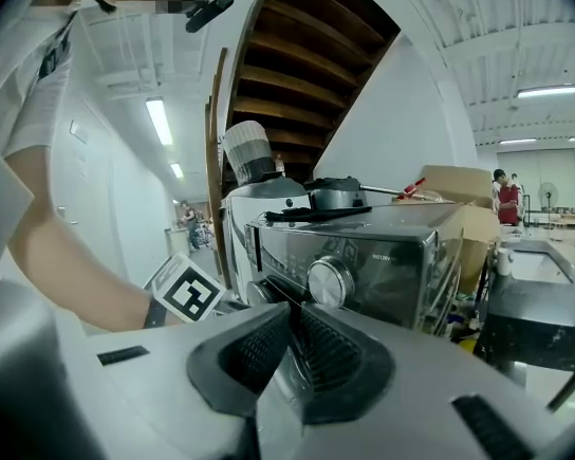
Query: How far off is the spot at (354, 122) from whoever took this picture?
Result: ~1.47 metres
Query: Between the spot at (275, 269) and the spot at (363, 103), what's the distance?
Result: ~1.92 metres
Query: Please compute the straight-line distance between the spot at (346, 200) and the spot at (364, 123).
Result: ~0.94 metres
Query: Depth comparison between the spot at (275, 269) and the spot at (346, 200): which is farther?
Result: the spot at (346, 200)
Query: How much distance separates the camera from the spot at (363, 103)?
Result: ~1.32 metres
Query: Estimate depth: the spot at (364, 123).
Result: ~1.39 metres
